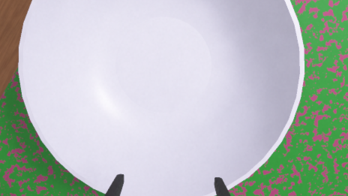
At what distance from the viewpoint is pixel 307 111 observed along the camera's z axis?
10.56 inches

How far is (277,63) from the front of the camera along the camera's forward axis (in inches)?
8.81

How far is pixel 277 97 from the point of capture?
0.225 m

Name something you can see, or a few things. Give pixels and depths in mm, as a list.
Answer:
- bowl (161,69): 258 mm

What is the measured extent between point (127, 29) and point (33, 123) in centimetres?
10.1

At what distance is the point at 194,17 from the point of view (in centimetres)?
24.9

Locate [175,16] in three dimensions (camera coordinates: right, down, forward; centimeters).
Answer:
(0.1, -6.6, 24.9)

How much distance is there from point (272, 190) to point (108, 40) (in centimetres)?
19.3

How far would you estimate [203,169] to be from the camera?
240 mm

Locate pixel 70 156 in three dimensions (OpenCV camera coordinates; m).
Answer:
(-0.074, 0.042, 0.224)

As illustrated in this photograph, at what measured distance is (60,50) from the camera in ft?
0.757

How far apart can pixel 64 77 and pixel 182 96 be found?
3.73 inches

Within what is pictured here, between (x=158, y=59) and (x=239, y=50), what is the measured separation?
65mm

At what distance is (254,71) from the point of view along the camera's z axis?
24.0cm

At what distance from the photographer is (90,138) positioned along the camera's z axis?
9.55 inches
